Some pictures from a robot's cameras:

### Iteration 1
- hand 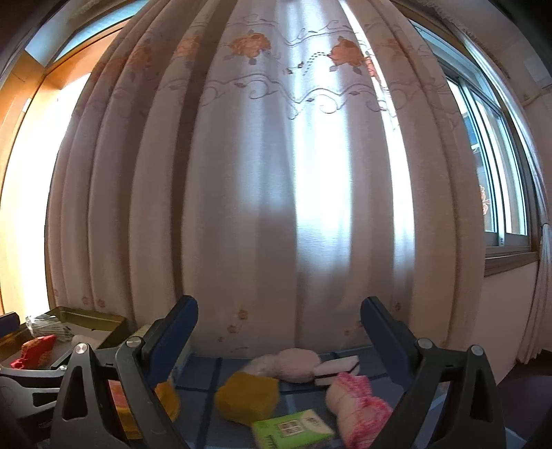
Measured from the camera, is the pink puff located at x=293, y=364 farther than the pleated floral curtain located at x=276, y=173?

No.

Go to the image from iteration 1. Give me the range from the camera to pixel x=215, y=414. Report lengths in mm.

177


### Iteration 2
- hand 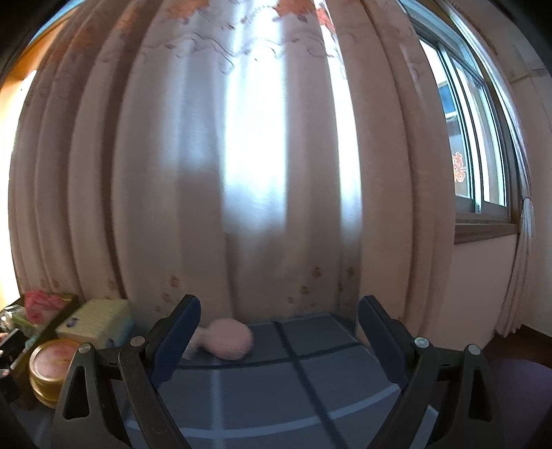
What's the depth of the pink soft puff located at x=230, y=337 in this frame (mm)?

249

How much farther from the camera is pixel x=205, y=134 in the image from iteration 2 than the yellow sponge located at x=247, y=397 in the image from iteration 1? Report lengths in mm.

90

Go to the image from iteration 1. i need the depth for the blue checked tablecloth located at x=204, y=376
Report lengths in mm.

257

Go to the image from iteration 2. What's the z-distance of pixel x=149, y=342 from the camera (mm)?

65

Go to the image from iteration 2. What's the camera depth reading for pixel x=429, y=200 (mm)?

215

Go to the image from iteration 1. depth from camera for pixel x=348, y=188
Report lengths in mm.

349

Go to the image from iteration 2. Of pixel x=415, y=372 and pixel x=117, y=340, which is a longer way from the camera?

pixel x=117, y=340

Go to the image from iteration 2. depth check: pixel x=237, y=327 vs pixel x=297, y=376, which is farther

pixel x=237, y=327

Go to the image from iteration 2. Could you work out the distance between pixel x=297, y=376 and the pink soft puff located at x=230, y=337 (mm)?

98

